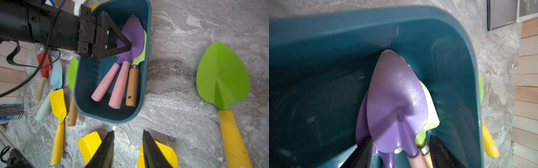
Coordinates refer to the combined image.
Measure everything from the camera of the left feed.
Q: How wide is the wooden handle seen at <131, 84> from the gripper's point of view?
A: 0.022 m
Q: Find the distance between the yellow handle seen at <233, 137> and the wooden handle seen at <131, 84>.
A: 0.179 m
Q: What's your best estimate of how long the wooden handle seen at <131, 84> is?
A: 0.080 m
